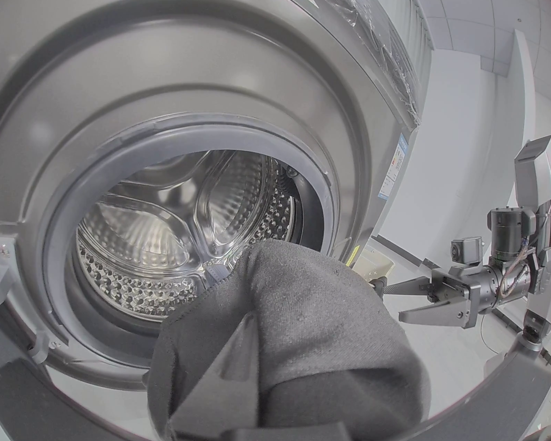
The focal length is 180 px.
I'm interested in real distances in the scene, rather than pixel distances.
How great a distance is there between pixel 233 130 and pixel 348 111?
120 millimetres

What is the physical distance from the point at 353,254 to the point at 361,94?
10.37 inches

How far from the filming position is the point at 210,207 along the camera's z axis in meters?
0.43

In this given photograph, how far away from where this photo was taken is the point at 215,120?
3.73 inches

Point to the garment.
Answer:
(321, 326)

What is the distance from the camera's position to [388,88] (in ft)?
0.53

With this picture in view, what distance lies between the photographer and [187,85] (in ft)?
0.26

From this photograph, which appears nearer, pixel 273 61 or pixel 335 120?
pixel 273 61

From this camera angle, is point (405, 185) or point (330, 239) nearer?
point (330, 239)

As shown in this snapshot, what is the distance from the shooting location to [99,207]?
279 mm

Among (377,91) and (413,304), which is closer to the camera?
(377,91)

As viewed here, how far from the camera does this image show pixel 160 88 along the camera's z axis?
0.238ft

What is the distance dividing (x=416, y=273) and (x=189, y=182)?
92.20 inches

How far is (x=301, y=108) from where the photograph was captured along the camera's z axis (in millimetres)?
130

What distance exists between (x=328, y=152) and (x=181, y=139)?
0.449 feet

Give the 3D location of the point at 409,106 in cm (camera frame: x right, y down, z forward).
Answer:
(20.3, -16.9, 20.3)

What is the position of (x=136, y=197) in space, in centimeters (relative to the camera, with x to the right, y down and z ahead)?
(-29.5, -4.9, 31.5)

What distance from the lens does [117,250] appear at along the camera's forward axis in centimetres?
32.0
